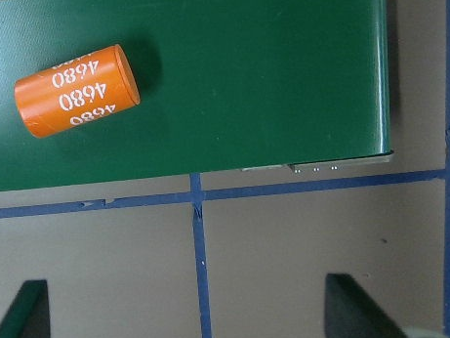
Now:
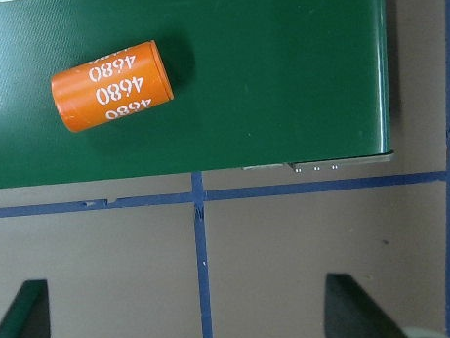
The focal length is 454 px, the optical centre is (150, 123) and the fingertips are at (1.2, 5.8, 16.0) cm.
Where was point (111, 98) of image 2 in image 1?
[75, 104]
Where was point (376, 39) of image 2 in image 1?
[375, 38]
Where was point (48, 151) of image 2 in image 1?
[16, 157]
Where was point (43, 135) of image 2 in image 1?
[11, 140]
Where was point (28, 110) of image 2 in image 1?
out of view
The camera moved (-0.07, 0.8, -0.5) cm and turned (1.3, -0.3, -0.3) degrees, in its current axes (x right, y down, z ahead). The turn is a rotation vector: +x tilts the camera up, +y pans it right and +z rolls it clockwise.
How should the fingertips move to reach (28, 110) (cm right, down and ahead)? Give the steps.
In image 1: out of view, so can't triangulate
Depth by eye ~ 36.2 cm
Right of the camera = (x - centre x) * depth / focal length = (28 - 150) * 36.2 / 454 = -9.7 cm
Down from the camera = (y - centre y) * depth / focal length = (110 - 123) * 36.2 / 454 = -1.0 cm
From the fingertips = (right, down, depth) - fingertips = (-9.7, -1.0, 36.2) - (1.2, 5.8, 16.0) = (-10.9, -6.8, 20.2) cm
Between the fingers? no
